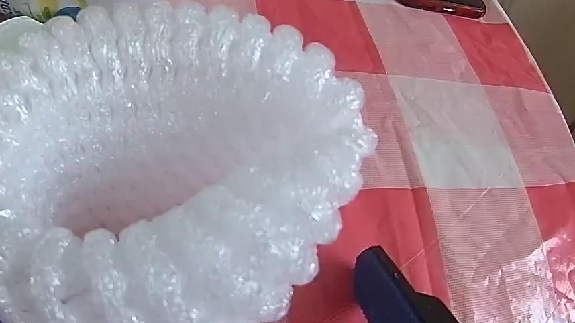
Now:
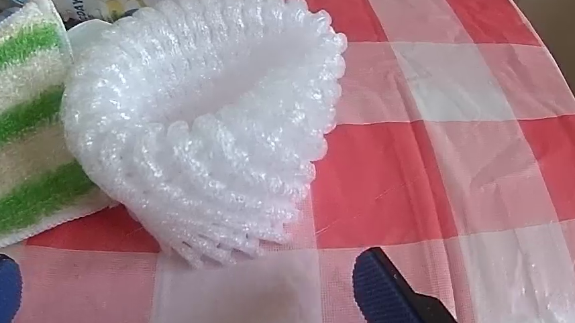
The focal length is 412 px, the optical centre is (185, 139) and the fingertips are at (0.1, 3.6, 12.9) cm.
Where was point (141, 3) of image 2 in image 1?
[82, 1]
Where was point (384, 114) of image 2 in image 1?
[380, 177]
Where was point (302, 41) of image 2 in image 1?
[298, 109]
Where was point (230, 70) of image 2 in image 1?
[192, 128]
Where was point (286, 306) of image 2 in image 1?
out of view
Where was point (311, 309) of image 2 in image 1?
out of view
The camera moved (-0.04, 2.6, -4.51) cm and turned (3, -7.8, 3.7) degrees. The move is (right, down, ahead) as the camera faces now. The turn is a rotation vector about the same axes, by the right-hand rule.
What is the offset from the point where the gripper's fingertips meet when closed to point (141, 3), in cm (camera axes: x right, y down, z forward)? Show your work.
In image 1: (82, 1)
Lens distortion: small
Without the rotation = (82, 1) rotated by (-3, 7.8, -3.7) degrees = (133, 33)
Disparity in y = 33 - 3 = 30 px
Pixels from centre = 33 - 139 = -106 px
Depth = (focal length * move down - pixels from centre * move ahead) / disparity = (412 * 2.6 - (-106) * (-4.51)) / 30 = (1071.2 - 478.06) / 30 = 593.14 / 30 = 19.8 cm
Right of the camera ~ -2.2 cm
Down from the camera ~ -6.8 cm
Offset = (right, down, depth) - fingertips = (-2.2, -6.8, 19.8) - (0.1, 3.6, 12.9) = (-2.3, -10.4, 6.9) cm
Between the fingers? no
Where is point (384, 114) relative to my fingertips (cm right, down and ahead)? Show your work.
In image 1: (380, 177)
Lens distortion: noticeable, but triangulation still works here
Without the rotation = (380, 177) rotated by (-3, 7.8, -3.7) degrees = (458, 187)
Disparity in x = 458 - 384 = 74 px
Pixels from centre = 458 - 185 = 273 px
Depth = (focal length * move right - pixels from centre * move ahead) / disparity = (412 * (-0.04) - 273 * (-4.51)) / 74 = (-16.48 - (-1231.23)) / 74 = 1214.75 / 74 = 16.4 cm
Right of the camera ~ 8.6 cm
Down from the camera ~ -1.1 cm
Offset = (right, down, depth) - fingertips = (8.6, -1.1, 16.4) - (0.1, 3.6, 12.9) = (8.5, -4.7, 3.5) cm
Between the fingers? no
